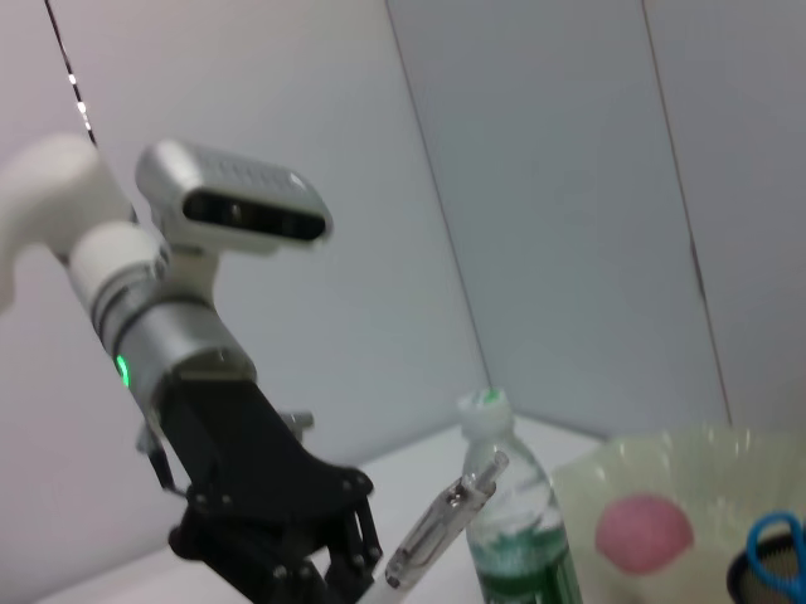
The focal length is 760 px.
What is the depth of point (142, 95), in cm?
82.7
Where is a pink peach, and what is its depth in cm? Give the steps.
Position in the image: (642, 530)
Opposite edges: (612, 562), (672, 502)
Size in pixels = √((672 − 612)² + (562 − 502)²) = 85 px
Actual size ≈ 6.1 cm
Distance from the camera = focal length × actual size / size in pixels = 760 × 6.1 / 85 = 54.5 cm
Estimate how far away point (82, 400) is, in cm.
82.4
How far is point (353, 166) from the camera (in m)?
0.927
